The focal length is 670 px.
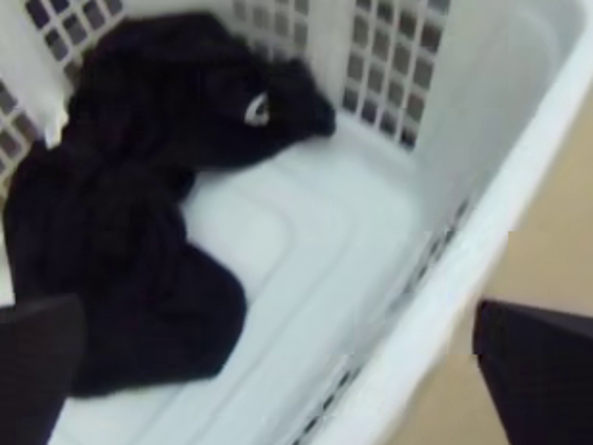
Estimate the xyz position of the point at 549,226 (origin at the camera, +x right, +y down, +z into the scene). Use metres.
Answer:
(0.121, 0.004, 0.302)

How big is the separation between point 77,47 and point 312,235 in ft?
0.850

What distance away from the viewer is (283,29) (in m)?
0.555

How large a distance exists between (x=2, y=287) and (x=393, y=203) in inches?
13.99

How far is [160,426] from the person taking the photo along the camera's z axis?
20.07 inches

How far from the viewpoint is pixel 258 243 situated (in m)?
0.570

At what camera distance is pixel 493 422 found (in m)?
0.268

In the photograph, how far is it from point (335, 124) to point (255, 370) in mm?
219

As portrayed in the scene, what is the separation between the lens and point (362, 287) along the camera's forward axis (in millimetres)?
538

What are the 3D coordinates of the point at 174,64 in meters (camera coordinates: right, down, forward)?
(-0.097, -0.124, 0.509)

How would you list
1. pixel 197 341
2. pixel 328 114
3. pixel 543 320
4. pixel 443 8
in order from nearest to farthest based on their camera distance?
pixel 543 320 → pixel 443 8 → pixel 197 341 → pixel 328 114

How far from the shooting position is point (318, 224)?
1.865 ft

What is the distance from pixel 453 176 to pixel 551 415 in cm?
43.6

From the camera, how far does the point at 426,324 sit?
27.2 centimetres

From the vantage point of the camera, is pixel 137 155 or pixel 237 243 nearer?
pixel 137 155

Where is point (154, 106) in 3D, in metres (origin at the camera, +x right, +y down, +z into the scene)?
(-0.113, -0.091, 0.516)

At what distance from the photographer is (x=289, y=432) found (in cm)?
49.3

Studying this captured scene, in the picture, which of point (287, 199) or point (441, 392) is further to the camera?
point (287, 199)

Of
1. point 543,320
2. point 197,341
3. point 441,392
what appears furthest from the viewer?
point 197,341

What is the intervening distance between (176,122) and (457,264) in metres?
0.307

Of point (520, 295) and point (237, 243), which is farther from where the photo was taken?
point (237, 243)

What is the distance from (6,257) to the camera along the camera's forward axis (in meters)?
0.563

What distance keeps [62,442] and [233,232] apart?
0.769 feet
